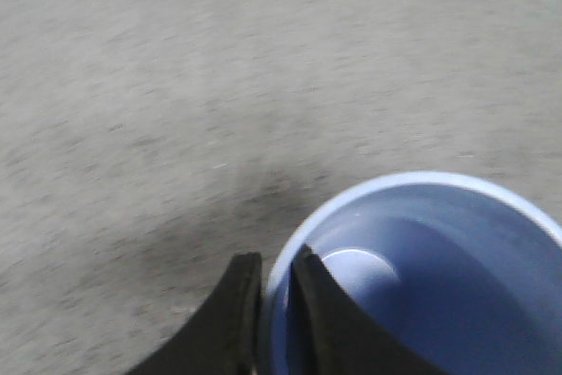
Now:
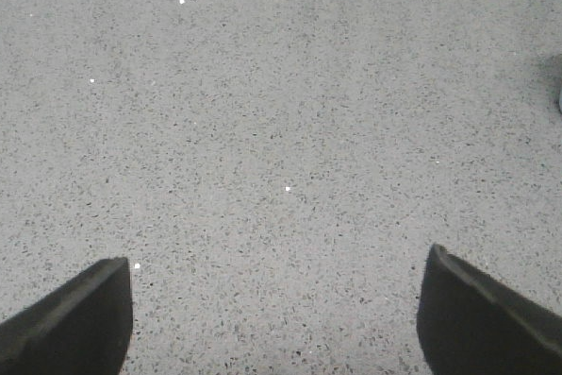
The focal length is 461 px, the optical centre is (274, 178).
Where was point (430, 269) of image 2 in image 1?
on the gripper
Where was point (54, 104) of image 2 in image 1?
out of view
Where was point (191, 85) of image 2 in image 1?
out of view
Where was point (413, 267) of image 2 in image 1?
out of view
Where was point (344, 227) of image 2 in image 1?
out of view
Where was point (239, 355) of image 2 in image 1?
out of view
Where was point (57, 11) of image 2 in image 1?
out of view
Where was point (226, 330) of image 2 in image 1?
out of view
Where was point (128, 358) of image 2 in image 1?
out of view
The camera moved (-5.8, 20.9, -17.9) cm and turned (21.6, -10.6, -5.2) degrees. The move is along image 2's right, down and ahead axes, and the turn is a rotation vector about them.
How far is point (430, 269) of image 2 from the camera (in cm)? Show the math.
In image 1: it moves with the camera, so can't triangulate
Depth: about 10.7 cm
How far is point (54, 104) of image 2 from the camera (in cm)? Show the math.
In image 1: out of view, so can't triangulate
Depth: about 38.7 cm
